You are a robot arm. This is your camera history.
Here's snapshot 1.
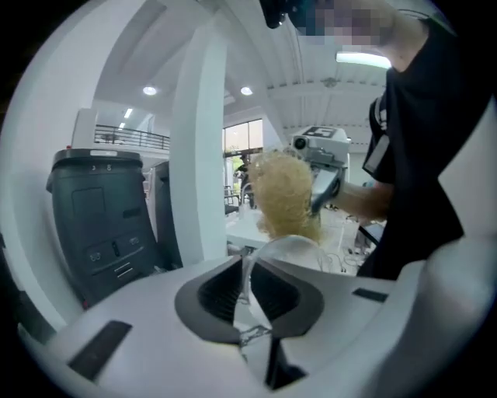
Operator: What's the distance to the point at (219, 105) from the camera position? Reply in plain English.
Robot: Close to 55.9 cm.
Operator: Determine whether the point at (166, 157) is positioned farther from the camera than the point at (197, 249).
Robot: yes
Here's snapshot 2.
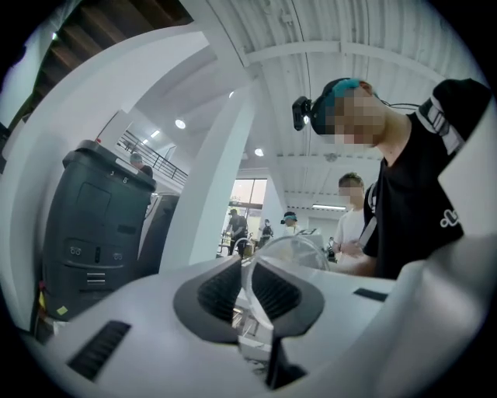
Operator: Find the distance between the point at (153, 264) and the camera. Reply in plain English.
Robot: It's roughly 70.6 cm from the lens.
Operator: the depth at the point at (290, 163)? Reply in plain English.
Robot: Its depth is about 233.6 cm.
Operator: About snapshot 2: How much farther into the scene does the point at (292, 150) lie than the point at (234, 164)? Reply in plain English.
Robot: My estimate is 141.1 cm.
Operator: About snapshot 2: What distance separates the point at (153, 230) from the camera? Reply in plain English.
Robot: Maybe 81.7 cm.
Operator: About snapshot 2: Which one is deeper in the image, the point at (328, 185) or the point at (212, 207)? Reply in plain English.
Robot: The point at (328, 185) is deeper.
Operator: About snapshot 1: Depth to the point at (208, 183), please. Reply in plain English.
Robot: I'd say 55.2 cm.
